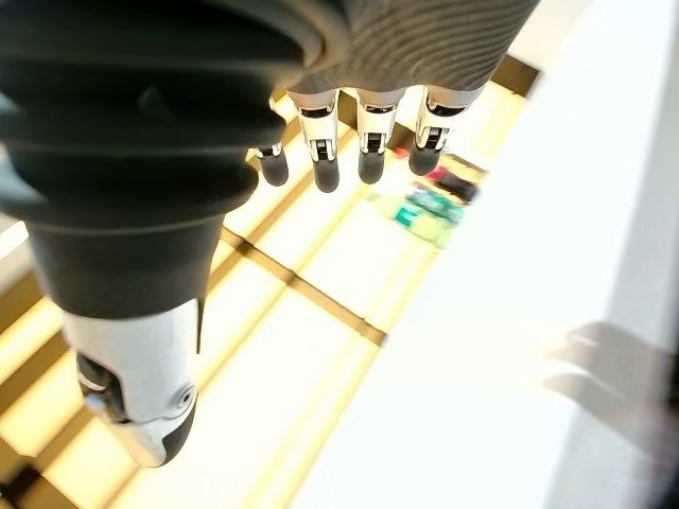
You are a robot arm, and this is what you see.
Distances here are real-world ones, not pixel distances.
range the point at (174, 30) to the point at (102, 262): 4.7 centimetres
estimated 3D distance, the point at (195, 215) to the point at (145, 391): 8.2 centimetres
the point at (62, 266)–the point at (336, 79) distance: 9.9 centimetres
